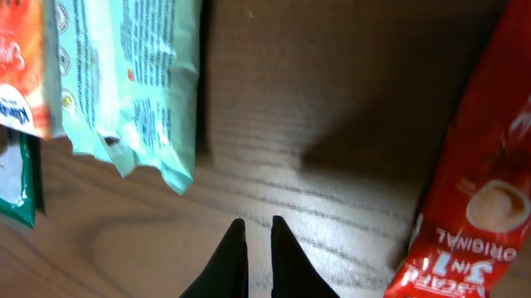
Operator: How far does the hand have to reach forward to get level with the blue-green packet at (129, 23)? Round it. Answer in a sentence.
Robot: Looking down the gripper's axis, the fingertips are behind the blue-green packet at (129, 23) by 5 cm.
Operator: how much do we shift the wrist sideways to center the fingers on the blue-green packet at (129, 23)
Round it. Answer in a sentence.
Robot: To line the gripper up with the blue-green packet at (129, 23), it needs to move 5 cm to the left.
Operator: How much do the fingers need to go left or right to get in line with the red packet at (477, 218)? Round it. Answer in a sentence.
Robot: Seen from the wrist camera, the red packet at (477, 218) is offset from the fingertips by 7 cm to the right.
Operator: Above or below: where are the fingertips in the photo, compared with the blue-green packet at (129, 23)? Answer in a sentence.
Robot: The fingertips appear below the blue-green packet at (129, 23) in the photo.
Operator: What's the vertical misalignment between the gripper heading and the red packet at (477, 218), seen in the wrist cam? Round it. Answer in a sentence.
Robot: Measured in the wrist cam image, the red packet at (477, 218)'s vertical distance from the end effector's aim line is 1 cm up.
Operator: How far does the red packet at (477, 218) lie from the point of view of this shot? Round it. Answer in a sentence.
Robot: Looking through the camera, the red packet at (477, 218) is about 9 cm away.
